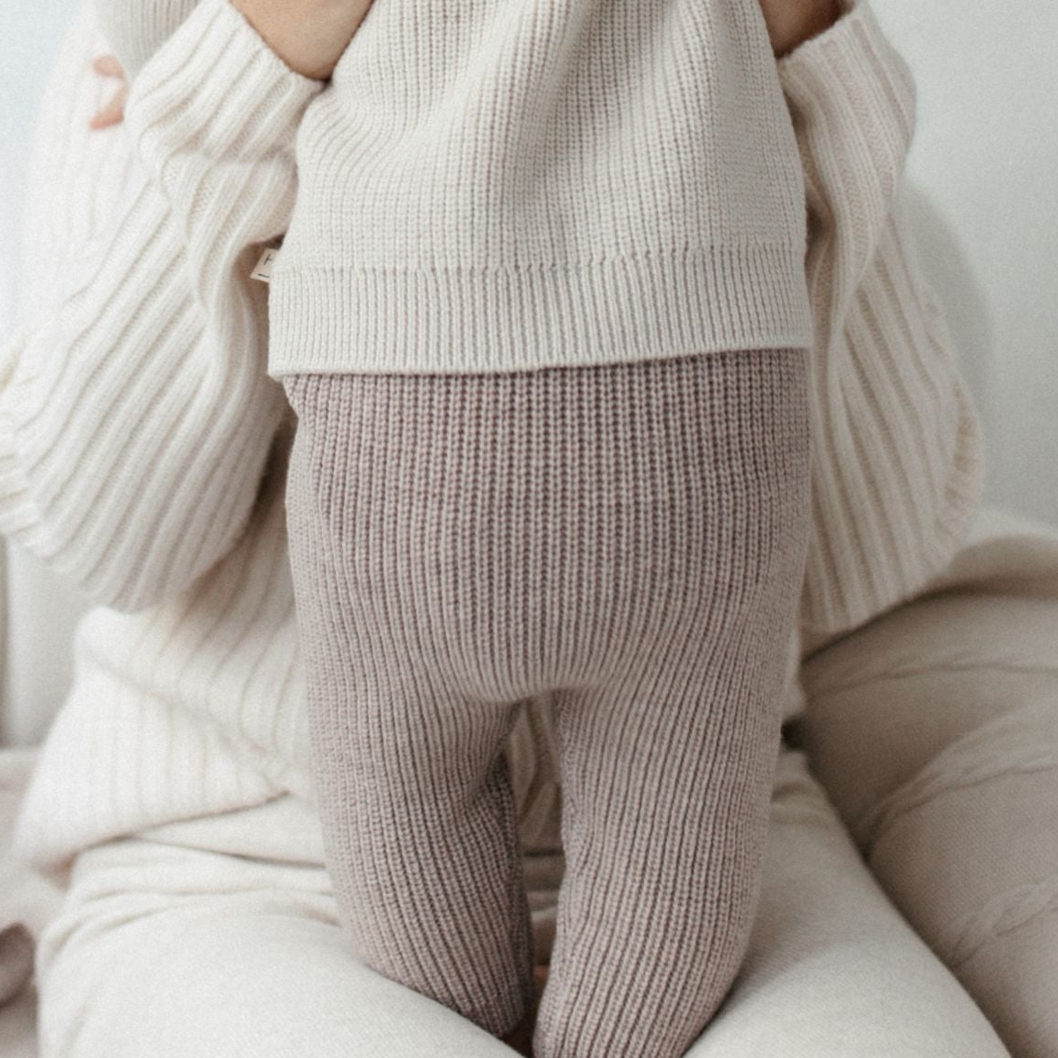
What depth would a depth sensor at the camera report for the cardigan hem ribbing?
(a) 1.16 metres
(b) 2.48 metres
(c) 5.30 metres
a
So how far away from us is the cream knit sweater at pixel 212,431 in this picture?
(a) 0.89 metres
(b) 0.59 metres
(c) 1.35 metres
c
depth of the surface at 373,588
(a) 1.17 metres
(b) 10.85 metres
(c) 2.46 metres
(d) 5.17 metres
a
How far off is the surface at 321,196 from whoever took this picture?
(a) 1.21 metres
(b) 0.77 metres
a
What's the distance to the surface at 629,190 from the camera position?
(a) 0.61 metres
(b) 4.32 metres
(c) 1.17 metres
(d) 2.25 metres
c
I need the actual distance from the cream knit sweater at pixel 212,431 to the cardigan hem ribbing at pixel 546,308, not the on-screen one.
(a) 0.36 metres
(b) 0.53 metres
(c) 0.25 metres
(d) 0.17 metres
c
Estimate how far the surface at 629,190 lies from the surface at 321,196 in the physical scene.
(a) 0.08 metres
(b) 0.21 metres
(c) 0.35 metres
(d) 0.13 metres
d
